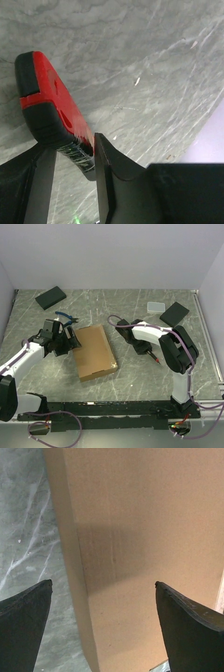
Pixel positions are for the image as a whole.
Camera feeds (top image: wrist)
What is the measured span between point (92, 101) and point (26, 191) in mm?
103

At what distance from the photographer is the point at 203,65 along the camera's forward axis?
25.3 centimetres

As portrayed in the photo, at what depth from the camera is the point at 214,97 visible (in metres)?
0.349

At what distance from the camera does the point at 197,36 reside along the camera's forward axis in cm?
20.6

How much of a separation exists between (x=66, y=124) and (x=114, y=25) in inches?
2.99

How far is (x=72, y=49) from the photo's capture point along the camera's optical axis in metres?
0.121

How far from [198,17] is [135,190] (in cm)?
19.0

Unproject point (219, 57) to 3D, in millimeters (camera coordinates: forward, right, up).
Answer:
(267, 130, 67)

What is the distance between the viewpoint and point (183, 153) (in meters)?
0.443

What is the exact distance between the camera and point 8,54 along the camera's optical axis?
0.098m

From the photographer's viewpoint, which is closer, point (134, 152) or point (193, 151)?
point (134, 152)

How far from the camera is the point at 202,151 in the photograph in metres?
0.490

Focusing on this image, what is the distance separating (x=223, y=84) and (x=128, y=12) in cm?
26.2

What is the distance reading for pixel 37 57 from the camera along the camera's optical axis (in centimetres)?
8.6

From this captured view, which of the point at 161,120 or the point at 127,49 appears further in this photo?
the point at 161,120

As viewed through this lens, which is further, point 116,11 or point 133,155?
point 133,155

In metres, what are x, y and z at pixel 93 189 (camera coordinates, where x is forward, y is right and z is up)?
(0.265, -0.025, -0.102)
